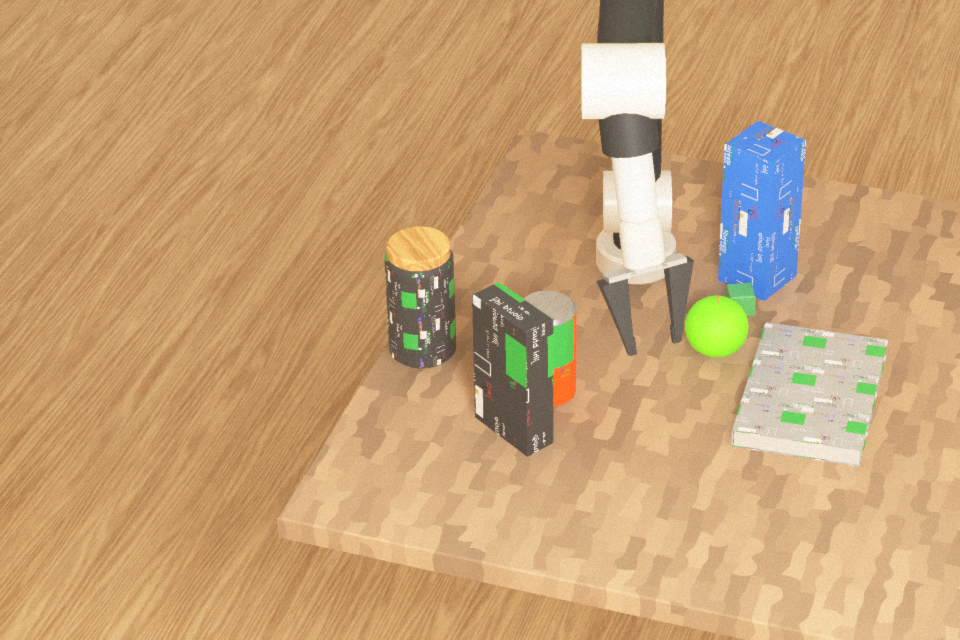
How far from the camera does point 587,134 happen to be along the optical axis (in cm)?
473.1

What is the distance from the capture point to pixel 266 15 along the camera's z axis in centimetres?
514.0

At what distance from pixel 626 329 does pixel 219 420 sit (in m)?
1.679

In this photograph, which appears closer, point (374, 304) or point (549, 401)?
point (549, 401)

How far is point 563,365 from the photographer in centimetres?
271.0

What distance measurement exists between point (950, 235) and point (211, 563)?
132.7 centimetres

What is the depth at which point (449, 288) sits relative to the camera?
9.052 feet

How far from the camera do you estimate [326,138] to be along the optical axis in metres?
4.737

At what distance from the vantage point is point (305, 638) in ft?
11.824

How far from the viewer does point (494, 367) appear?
2655mm

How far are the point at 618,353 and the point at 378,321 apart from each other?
1460mm

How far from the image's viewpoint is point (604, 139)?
238.3 centimetres

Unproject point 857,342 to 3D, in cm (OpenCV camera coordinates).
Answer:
(43.4, 2.6, 279.6)

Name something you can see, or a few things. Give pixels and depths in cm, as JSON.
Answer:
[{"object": "book", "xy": [810, 394], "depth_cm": 271.9}]

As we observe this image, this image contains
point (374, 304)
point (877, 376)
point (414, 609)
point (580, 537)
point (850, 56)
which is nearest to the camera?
point (580, 537)

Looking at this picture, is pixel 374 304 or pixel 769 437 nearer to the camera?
pixel 769 437

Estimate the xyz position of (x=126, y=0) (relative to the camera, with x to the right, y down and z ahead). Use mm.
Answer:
(-757, -684, 5205)

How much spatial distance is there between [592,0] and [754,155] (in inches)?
95.04
